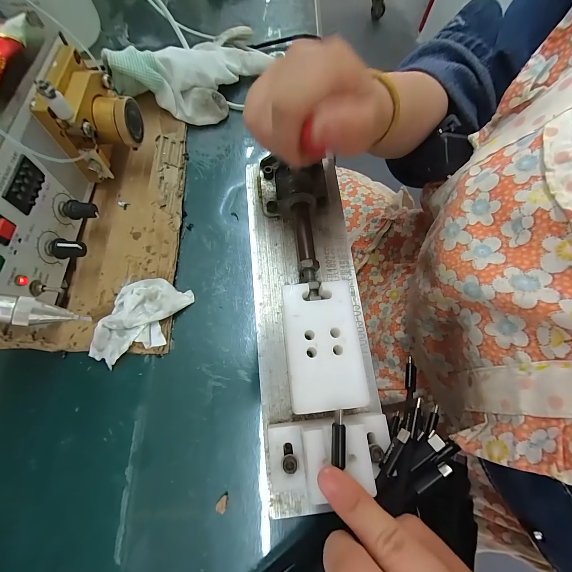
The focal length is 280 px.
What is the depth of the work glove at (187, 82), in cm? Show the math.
Edges: (113, 86), (273, 59)
Actual size ≈ 15.3 cm
Size in pixels = √((273 - 113)² + (86 - 59)²) = 162 px
Depth = focal length × actual size / size in pixels = 280 × 15.3 / 162 = 26.4 cm
